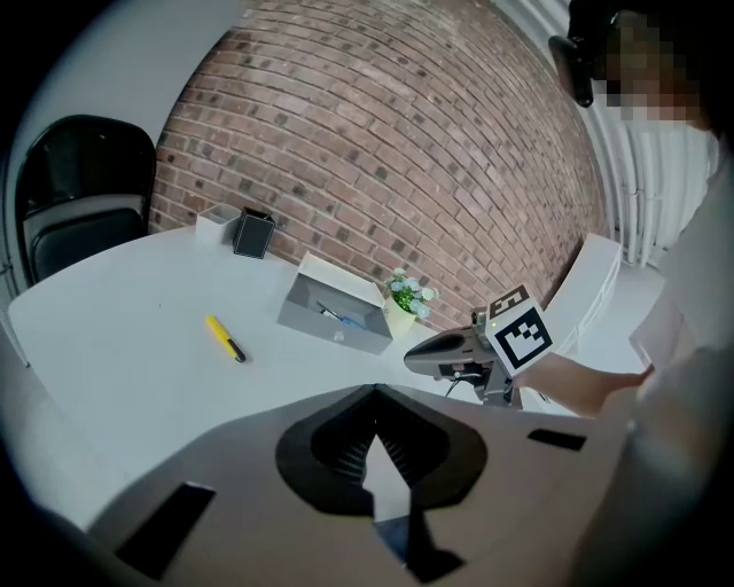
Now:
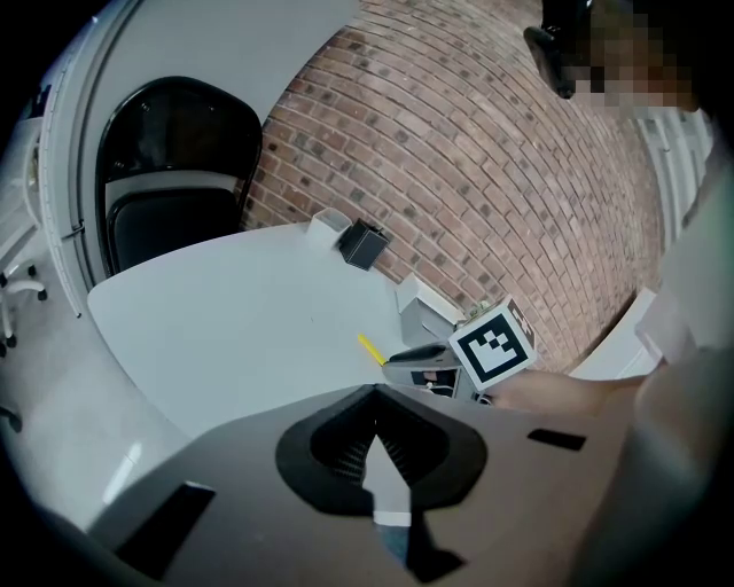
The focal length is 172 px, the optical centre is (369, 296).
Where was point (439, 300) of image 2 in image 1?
[345, 277]
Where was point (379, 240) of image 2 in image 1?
[264, 224]
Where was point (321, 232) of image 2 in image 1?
[207, 228]
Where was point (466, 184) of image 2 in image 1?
[353, 149]
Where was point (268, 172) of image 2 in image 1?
[169, 183]
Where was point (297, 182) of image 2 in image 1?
[193, 187]
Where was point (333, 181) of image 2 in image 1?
[222, 178]
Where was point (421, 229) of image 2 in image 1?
[315, 206]
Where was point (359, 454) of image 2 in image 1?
on the gripper
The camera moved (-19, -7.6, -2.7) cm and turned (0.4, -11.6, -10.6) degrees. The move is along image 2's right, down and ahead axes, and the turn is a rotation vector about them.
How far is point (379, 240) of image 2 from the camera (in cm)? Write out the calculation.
Match in image 1: (264, 224)
Lens distortion: too large to triangulate
Depth by eye: about 47.8 cm
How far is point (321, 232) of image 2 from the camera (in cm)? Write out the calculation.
Match in image 1: (207, 228)
Lens distortion: too large to triangulate
Depth by eye: about 45.7 cm
